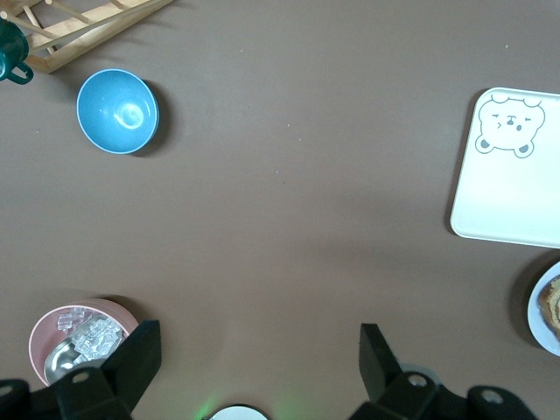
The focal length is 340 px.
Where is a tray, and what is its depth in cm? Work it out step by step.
Location: (506, 201)
Opposite edges: (504, 242), (521, 90)
Apparent size = √((521 − 504)² + (242 − 90)²) = 153 px
Actual size ≈ 27.0 cm
Depth = focal length × actual size ÷ apparent size = 340 × 27.0 ÷ 153 = 60.0 cm
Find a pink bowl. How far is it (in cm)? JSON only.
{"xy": [45, 337], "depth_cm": 63.1}
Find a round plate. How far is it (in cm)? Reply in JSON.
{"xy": [547, 339], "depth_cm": 63.9}
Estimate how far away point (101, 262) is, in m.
0.662
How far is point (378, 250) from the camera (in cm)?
64.3
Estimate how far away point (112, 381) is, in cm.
11.4
